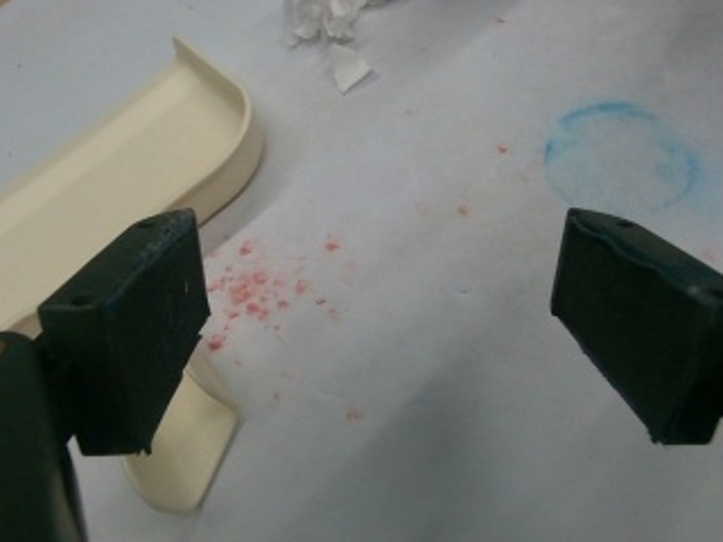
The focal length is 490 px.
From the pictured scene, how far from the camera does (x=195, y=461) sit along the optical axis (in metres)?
0.14

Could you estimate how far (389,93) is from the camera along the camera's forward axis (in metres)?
0.20

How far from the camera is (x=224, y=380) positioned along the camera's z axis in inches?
5.97

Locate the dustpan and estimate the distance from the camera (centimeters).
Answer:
(46, 226), 20.6 centimeters

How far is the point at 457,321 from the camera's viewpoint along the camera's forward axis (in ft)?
0.48

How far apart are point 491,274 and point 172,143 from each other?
150 mm

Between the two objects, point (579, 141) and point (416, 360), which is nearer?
point (416, 360)

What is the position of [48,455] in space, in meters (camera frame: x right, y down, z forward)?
(-0.034, 0.020, 0.053)

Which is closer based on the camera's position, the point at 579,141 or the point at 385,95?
the point at 579,141

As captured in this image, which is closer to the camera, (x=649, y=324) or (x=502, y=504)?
(x=649, y=324)

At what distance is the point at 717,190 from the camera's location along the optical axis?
14.8 cm

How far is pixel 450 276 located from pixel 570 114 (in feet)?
0.25

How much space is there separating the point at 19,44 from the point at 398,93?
0.845ft

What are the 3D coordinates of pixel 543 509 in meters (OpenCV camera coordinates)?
(0.044, 0.057, 0.117)

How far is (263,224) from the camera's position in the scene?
0.590 ft

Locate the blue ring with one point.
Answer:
(620, 156)

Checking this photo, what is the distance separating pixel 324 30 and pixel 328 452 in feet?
0.63

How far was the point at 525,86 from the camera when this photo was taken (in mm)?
185

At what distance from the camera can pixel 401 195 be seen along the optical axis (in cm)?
17.3
